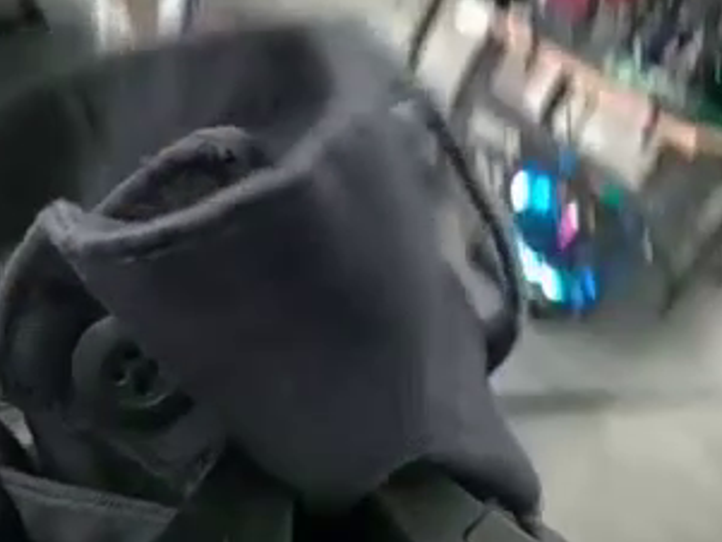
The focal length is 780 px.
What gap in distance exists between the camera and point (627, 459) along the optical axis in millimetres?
2792

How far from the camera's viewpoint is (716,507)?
276.2 cm

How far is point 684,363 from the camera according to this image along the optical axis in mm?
3575

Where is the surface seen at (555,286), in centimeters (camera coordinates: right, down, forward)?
(80.6, 7.4, 347.6)

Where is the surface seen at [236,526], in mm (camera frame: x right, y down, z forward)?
(-11, 24, 69)

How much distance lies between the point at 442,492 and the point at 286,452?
0.66 inches

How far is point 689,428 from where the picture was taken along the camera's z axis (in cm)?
314.1

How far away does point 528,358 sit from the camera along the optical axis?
10.230 feet

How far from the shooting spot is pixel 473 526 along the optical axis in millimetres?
74

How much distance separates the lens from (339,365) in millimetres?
83

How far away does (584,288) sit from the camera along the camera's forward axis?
345.3 centimetres

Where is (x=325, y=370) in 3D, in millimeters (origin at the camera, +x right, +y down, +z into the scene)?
(-4, 11, 82)

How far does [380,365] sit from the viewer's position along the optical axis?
8.4cm

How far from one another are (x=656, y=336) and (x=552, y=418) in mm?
1102
